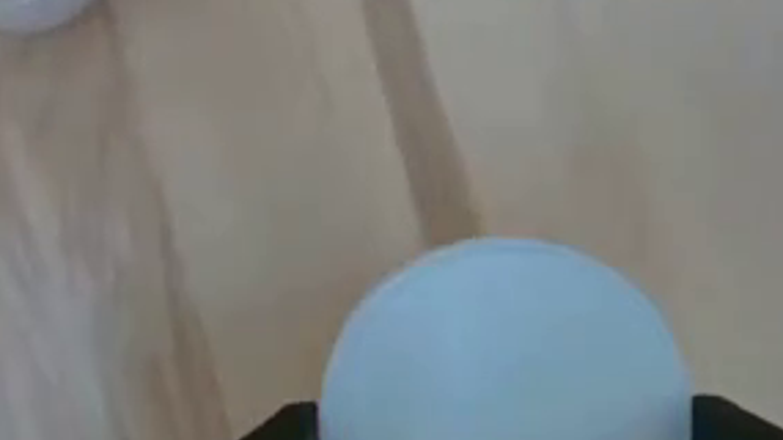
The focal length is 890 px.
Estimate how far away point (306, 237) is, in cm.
16.7
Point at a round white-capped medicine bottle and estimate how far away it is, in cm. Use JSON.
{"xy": [504, 424], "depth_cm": 9.9}
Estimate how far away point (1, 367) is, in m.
0.164
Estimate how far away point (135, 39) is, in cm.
16.2
